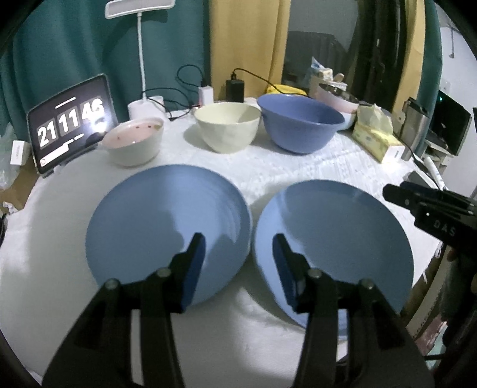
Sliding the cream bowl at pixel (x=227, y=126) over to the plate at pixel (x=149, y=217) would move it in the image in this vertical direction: down.
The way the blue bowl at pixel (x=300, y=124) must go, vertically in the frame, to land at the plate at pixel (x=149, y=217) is down.
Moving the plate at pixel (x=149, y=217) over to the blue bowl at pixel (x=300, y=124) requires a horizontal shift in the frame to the right.
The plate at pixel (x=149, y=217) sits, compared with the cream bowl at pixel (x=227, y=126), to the left in the photo.
